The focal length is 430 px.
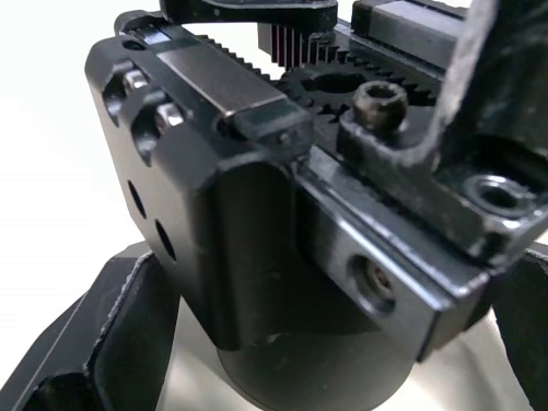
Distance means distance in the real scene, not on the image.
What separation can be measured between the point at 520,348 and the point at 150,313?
6.8 centimetres

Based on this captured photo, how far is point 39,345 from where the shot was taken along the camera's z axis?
0.203 feet

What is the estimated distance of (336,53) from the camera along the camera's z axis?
67 millimetres

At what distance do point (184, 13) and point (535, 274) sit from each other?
0.074 meters

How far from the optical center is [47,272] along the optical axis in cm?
10.9

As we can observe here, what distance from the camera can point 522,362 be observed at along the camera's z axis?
0.075 meters

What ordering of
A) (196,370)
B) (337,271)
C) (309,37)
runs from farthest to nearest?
(196,370)
(309,37)
(337,271)

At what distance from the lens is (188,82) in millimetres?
57

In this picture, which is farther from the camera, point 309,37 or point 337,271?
point 309,37

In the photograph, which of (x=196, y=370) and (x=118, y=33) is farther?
(x=196, y=370)

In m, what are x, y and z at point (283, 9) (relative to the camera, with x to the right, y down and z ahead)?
(0.002, -0.031, 0.069)

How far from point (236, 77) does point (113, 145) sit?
22mm

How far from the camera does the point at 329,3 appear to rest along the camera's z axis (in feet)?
0.230

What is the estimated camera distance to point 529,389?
0.239ft

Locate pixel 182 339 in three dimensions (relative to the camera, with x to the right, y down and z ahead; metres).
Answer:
(-0.021, 0.031, 0.098)

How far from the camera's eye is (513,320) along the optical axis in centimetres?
7.9

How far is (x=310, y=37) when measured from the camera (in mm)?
70

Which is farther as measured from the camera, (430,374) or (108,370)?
(430,374)

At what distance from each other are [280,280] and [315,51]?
0.038 meters

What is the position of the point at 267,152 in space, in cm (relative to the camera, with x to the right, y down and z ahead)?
(-0.1, -0.6, 4.7)

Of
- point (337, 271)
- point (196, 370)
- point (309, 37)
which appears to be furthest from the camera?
point (196, 370)

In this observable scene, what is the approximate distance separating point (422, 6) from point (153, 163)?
1.93 inches
